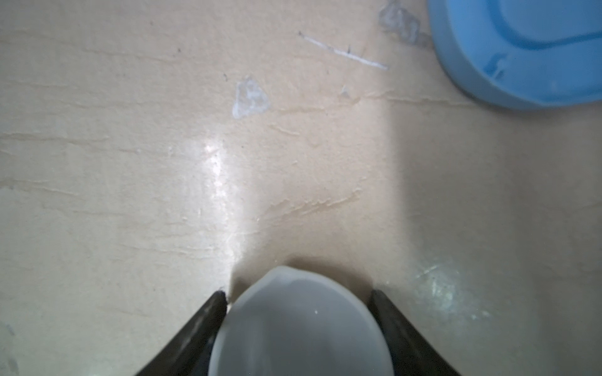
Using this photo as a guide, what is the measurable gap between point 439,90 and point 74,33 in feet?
0.544

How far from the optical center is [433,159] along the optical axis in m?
0.091

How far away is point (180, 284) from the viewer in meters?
0.104

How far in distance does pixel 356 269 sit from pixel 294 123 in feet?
0.224

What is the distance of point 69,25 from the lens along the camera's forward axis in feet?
0.322

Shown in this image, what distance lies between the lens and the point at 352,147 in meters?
0.093

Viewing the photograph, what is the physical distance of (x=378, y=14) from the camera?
8.8 cm

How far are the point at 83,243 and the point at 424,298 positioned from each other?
0.167 meters

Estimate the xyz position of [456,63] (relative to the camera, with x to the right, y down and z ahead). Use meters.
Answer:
(0.057, -0.041, 0.076)

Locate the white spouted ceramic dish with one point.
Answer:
(300, 328)

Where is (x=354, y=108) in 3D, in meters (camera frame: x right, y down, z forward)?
(0.024, -0.031, 0.092)

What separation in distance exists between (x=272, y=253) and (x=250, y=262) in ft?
0.037

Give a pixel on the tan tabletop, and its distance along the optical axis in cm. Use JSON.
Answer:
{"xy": [130, 163], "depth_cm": 10.1}

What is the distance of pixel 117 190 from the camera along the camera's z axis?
0.103 meters

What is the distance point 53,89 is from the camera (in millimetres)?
101

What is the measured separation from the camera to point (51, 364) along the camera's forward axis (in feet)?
0.373

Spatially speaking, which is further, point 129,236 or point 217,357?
point 129,236
